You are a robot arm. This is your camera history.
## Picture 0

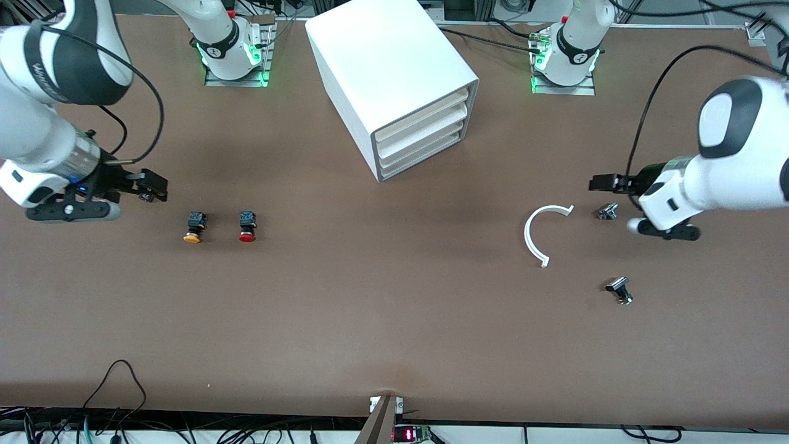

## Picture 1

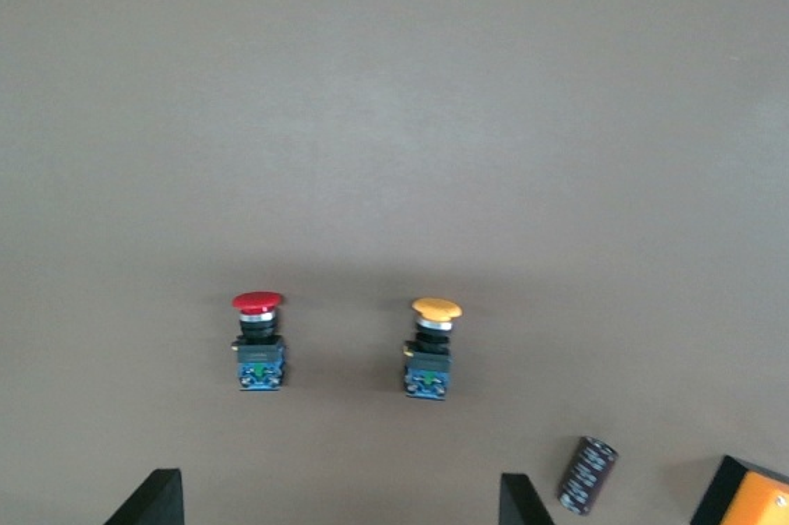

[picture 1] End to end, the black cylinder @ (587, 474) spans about 6.7 cm.
